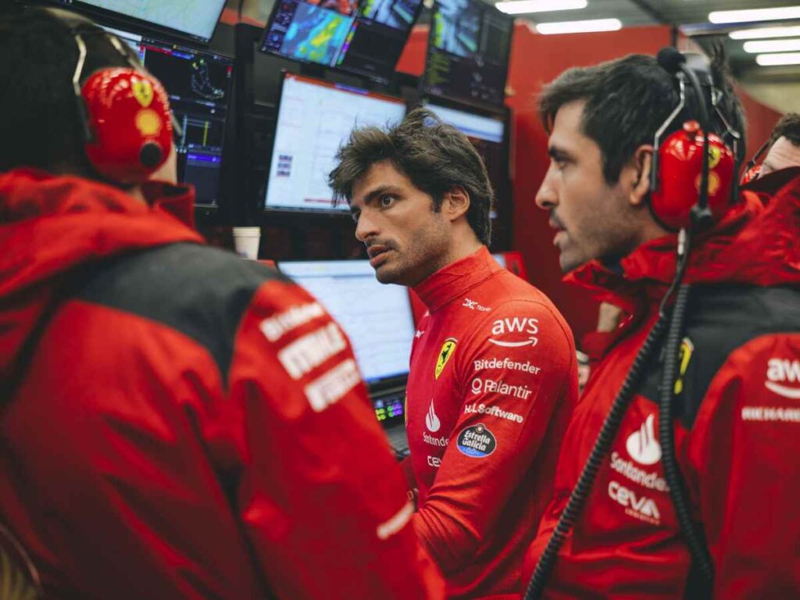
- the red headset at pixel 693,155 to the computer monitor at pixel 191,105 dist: 1141 mm
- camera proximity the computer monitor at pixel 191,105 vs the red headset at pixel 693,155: the red headset
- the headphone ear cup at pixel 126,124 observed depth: 1184 mm
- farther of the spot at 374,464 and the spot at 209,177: the spot at 209,177
